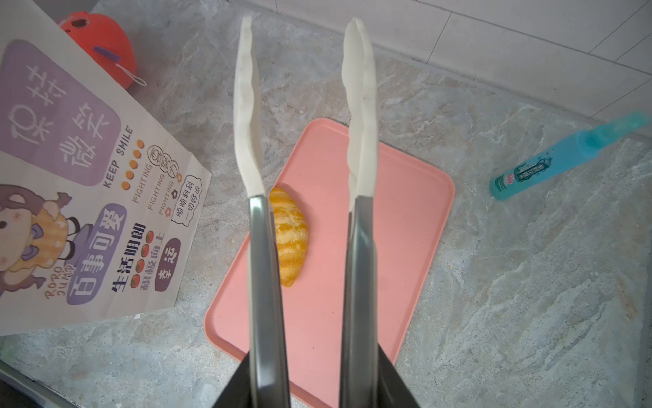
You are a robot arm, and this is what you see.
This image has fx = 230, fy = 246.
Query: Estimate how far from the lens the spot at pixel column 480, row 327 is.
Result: roughly 33.5 cm
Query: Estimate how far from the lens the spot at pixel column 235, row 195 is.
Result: roughly 38.8 cm
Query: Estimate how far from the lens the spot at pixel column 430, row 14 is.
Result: roughly 39.0 cm
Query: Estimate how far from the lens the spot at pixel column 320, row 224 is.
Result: roughly 36.8 cm
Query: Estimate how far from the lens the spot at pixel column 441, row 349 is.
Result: roughly 33.0 cm
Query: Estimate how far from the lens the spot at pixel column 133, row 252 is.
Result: roughly 26.3 cm
